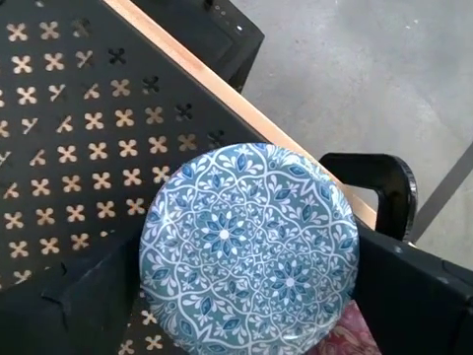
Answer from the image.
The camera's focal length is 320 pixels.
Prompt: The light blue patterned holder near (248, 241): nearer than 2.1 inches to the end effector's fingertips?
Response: yes

